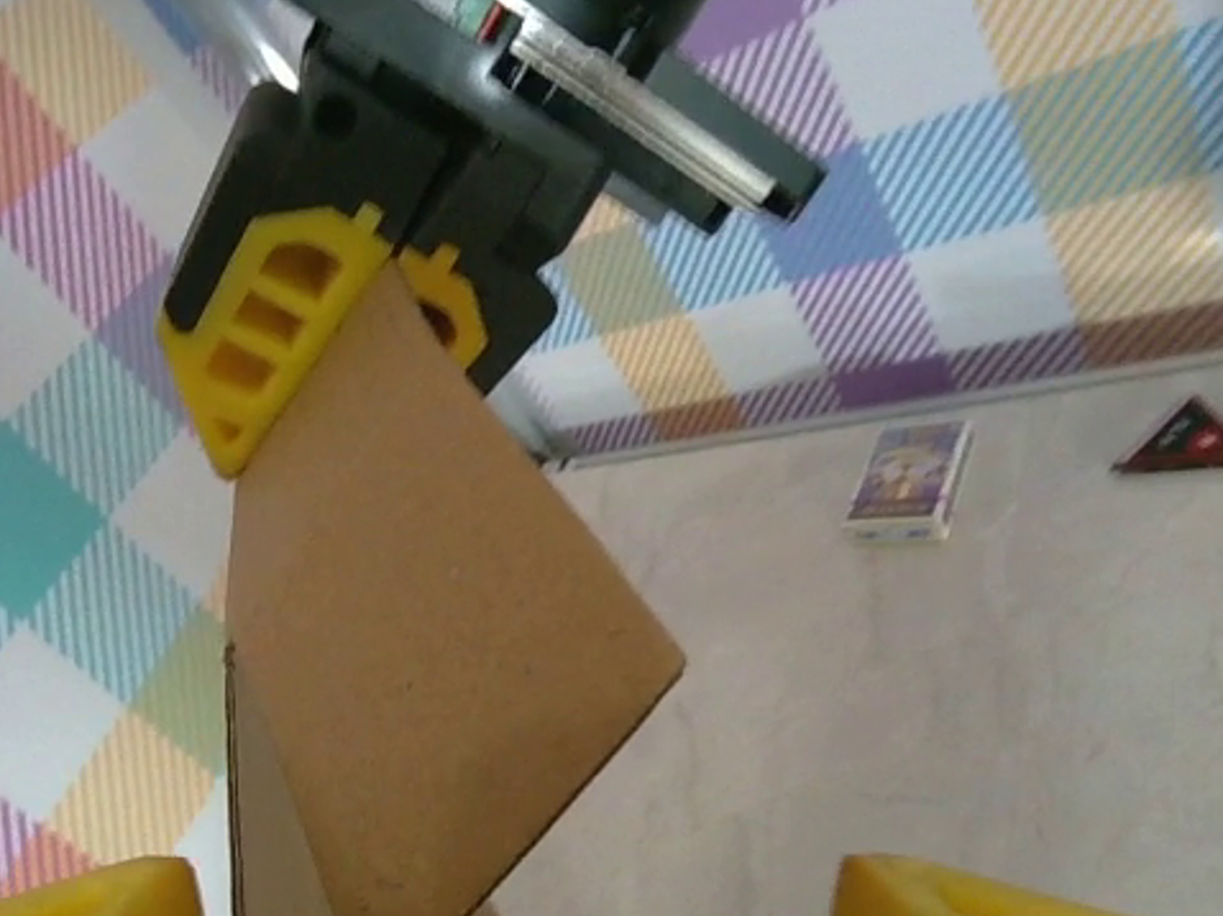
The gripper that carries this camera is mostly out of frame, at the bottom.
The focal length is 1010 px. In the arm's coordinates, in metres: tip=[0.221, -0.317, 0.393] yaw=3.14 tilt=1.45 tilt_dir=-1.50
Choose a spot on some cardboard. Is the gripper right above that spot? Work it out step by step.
Cardboard: at (433, 658)
Going straight down, the gripper lands at: (516, 913)
Gap right in the image ≈ 0.002 m
Gap up in the image ≈ 0.019 m
Image right, in the arm's axes = (cos(yaw), sin(yaw)) = (cos(3.14), sin(3.14)) = (-1.000, 0.002)
Image up, in the arm's axes = (-sin(yaw), cos(yaw)) = (-0.002, -1.000)
Move = gap right × image right + gap up × image up = 0.002 × (-1.000, 0.002) + 0.019 × (-0.002, -1.000) = (-0.002, -0.019) m
New position = tip + move = (0.221, -0.317) + (-0.002, -0.019) = (0.219, -0.336) m
Length of the move = √((-0.002)² + (-0.019)²) = 0.019 m
Lined up (within 0.02 m)? 0.019 < 0.02, so yes
